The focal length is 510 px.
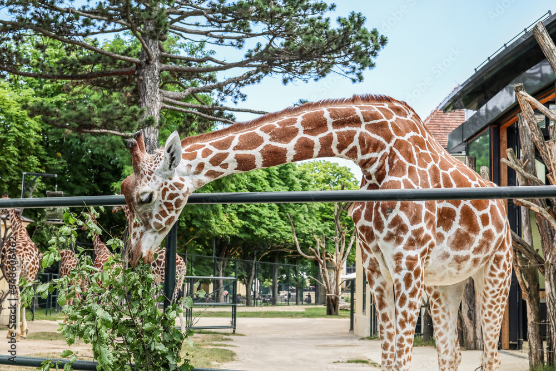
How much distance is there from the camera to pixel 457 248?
2656mm

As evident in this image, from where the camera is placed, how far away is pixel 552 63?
659cm

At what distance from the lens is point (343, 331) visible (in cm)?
1544

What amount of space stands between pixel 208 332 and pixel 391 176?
1167 cm

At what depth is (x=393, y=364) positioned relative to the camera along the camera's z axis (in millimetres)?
2439

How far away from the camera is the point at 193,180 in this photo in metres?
2.53

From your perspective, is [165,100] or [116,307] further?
[165,100]

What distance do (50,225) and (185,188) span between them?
691 inches

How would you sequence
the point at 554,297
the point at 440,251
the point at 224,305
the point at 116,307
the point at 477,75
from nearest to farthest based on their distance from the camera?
the point at 116,307 → the point at 440,251 → the point at 554,297 → the point at 477,75 → the point at 224,305

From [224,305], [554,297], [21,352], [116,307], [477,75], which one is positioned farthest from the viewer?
[224,305]

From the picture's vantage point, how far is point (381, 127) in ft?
8.75

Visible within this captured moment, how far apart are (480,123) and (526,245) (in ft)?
15.0

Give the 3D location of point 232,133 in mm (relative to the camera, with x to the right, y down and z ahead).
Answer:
(-240, -276, 2721)

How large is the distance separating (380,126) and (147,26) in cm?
994

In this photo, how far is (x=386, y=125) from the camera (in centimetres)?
268

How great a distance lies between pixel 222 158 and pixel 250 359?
738cm

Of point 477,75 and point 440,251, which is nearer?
point 440,251

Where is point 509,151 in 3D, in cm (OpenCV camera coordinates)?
(315, -47, 700)

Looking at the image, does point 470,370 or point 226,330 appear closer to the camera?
point 470,370

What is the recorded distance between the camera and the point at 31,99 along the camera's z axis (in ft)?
69.2

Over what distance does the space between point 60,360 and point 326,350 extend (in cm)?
964

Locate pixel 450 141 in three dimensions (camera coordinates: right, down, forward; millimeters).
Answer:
(4540, -1159, 13570)

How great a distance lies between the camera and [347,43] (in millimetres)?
12141
